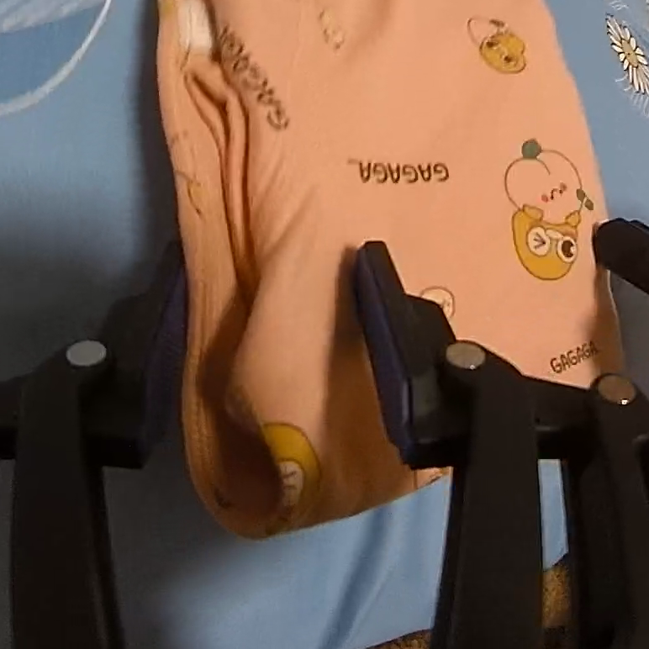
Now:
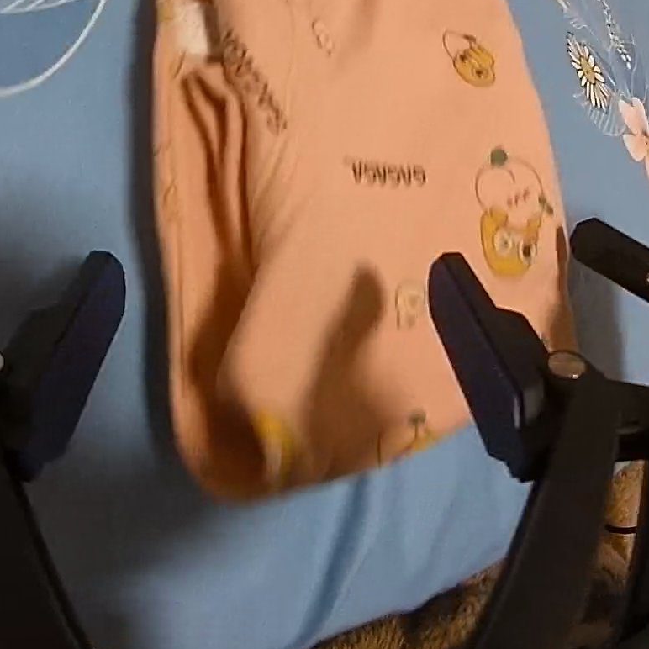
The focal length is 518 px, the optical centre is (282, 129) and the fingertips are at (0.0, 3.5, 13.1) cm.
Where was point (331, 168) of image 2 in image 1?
[340, 167]
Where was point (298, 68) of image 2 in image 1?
[302, 63]
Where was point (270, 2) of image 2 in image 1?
out of view
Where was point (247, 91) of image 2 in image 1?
[246, 88]
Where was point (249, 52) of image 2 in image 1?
[246, 48]
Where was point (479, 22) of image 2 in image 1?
[508, 6]
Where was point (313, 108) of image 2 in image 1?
[318, 105]
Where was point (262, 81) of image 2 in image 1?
[261, 77]
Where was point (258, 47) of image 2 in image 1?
[256, 43]
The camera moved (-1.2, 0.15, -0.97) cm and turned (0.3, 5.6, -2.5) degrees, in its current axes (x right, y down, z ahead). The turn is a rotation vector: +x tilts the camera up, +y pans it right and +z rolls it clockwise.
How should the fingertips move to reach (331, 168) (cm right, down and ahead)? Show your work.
In image 1: (340, 167)
Lens distortion: small
Without the rotation = (340, 167) rotated by (-0.3, -5.6, 2.5) degrees = (287, 171)
Parallax in x = 287 - 331 = -44 px
Pixels from centre = 287 - 282 = 5 px
Depth = (focal length * move right - pixels from centre * move ahead) / parallax = (518 * (-1.2) - 5 * (-0.97)) / (-44) = (-621.6 - (-4.85)) / (-44) = -616.75 / (-44) = 14.0 cm
Right of the camera = (x - centre x) * depth / focal length = (331 - 282) * 14.0 / 518 = 1.3 cm
Down from the camera = (y - centre y) * depth / focal length = (168 - 129) * 14.0 / 518 = 1.1 cm
From the fingertips = (right, down, depth) - fingertips = (1.3, 1.1, 14.0) - (0.0, 3.5, 13.1) = (1.3, -2.4, 0.9) cm
Between the fingers? no
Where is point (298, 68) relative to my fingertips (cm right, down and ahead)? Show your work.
In image 1: (302, 63)
Lens distortion: small
Without the rotation = (302, 63) rotated by (-0.3, -5.6, 2.5) degrees = (254, 66)
Parallax in x = 254 - 298 = -44 px
Pixels from centre = 254 - 282 = -28 px
Depth = (focal length * move right - pixels from centre * move ahead) / parallax = (518 * (-1.2) - (-28) * (-0.97)) / (-44) = (-621.6 - 27.16) / (-44) = -648.76 / (-44) = 14.7 cm
Right of the camera = (x - centre x) * depth / focal length = (298 - 282) * 14.7 / 518 = 0.5 cm
Down from the camera = (y - centre y) * depth / focal length = (68 - 129) * 14.7 / 518 = -1.7 cm
From the fingertips = (right, down, depth) - fingertips = (0.5, -1.7, 14.7) - (0.0, 3.5, 13.1) = (0.5, -5.2, 1.6) cm
Between the fingers? no
